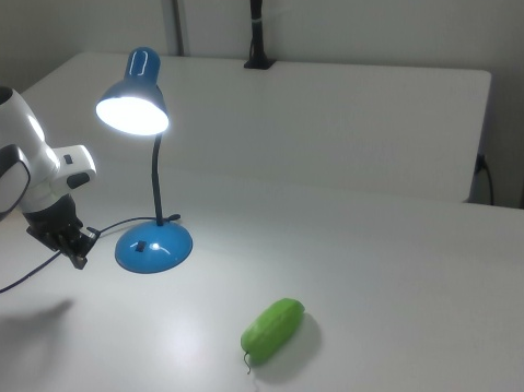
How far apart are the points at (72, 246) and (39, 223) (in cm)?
9.0
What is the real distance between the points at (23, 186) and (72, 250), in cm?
21.5
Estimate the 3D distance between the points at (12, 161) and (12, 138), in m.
0.033
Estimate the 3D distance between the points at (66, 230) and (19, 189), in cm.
17.4
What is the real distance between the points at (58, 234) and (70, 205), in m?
0.055
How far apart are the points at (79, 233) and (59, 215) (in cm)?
5.1
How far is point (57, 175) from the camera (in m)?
0.912
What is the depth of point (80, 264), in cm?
107.3
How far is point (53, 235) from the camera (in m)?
1.017
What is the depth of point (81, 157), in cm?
94.2
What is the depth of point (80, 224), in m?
0.998
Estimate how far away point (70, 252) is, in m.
1.042
